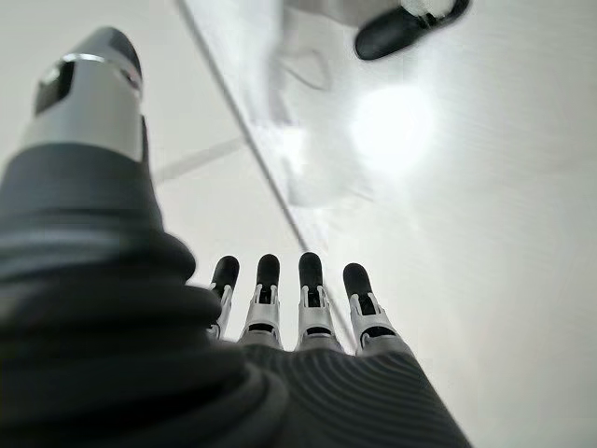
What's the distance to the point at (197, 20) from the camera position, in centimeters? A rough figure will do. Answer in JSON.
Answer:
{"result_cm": 57}
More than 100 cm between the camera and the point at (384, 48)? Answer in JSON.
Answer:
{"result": false}
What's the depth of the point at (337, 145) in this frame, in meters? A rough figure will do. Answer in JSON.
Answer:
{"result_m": 0.61}
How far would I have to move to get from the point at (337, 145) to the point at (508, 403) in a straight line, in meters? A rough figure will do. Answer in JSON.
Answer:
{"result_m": 0.75}
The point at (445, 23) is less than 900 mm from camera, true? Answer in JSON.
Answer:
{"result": true}
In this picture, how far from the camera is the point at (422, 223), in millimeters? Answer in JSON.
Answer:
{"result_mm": 630}
